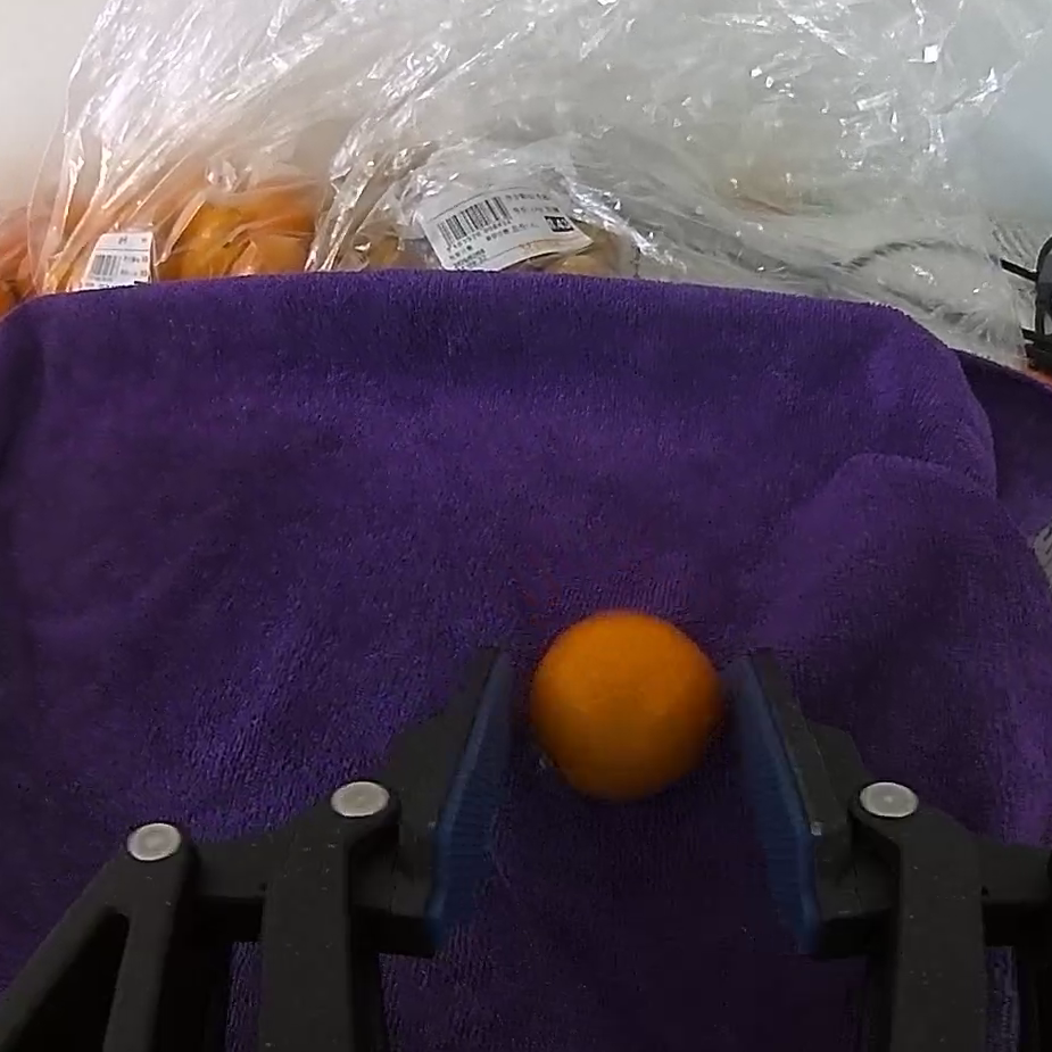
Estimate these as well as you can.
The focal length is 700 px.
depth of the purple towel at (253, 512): 7 inches
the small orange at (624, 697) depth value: 4 inches
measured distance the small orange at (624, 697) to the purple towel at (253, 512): 5 inches
